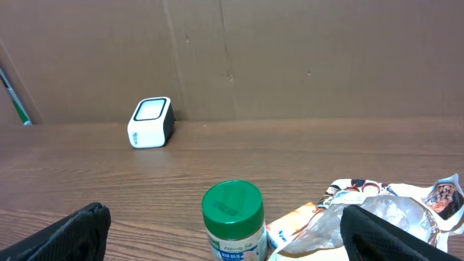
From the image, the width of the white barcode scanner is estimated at 11 centimetres.
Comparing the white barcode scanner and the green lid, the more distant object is the white barcode scanner.
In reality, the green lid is 6 centimetres wide.
